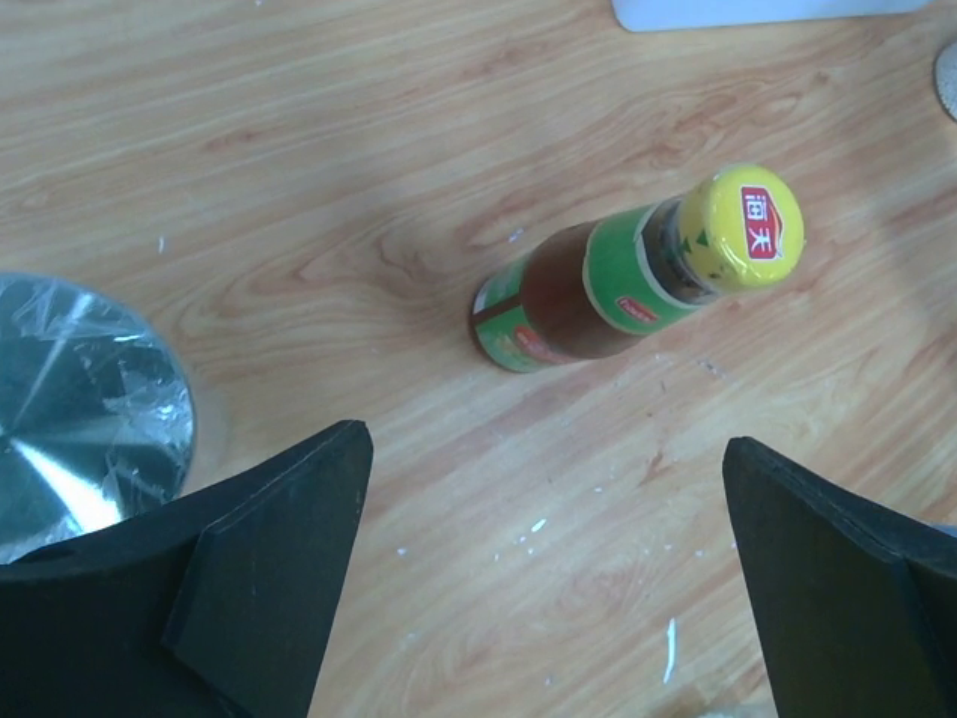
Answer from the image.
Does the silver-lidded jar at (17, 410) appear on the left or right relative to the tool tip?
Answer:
left
